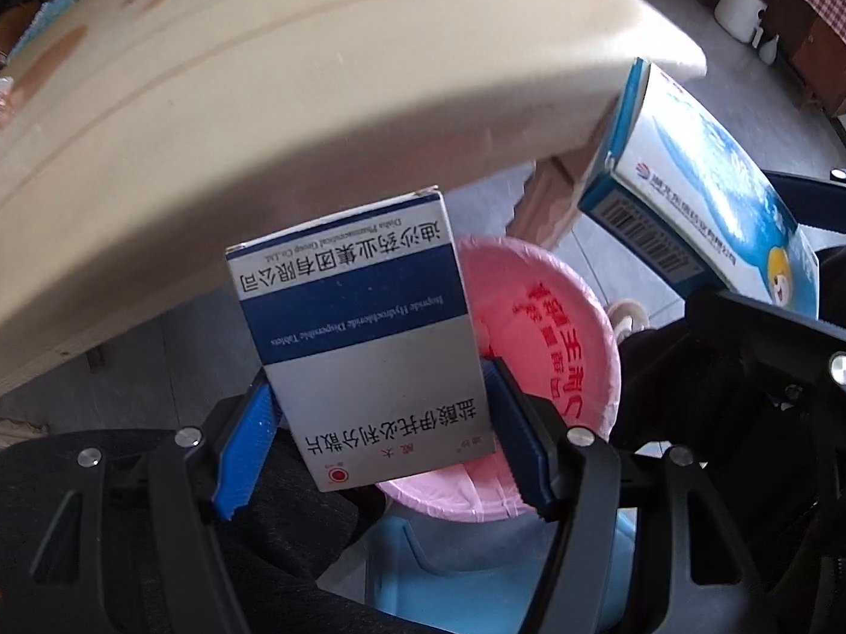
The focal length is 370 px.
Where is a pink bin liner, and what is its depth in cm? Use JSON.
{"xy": [556, 368], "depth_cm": 38.5}
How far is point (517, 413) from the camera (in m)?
0.087
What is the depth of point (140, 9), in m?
0.264
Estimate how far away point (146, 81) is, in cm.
19.5
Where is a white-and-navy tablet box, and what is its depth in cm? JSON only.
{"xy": [364, 332], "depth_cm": 9.7}
